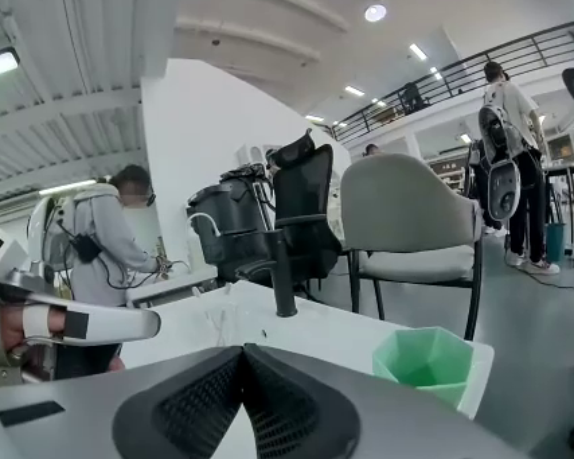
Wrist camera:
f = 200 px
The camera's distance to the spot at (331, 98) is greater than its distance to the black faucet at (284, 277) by 5.70 m.
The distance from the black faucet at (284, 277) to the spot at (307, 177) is 0.86 m.
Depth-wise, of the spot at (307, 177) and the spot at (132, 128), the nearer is the spot at (307, 177).
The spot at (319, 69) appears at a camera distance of 5.63 m.
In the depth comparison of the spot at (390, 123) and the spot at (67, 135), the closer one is the spot at (67, 135).
